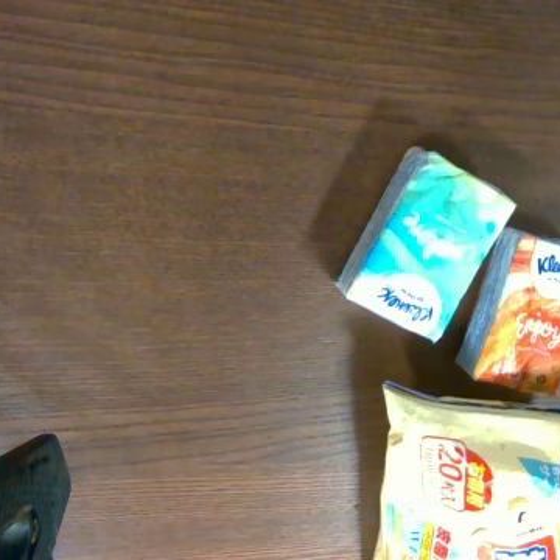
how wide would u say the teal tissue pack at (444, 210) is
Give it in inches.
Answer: 2 in
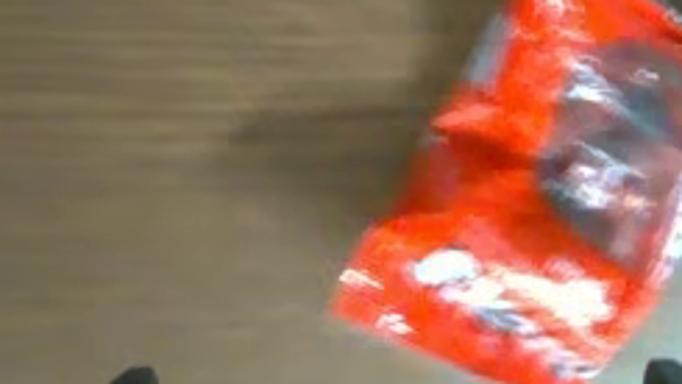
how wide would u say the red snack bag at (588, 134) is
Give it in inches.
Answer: 4 in
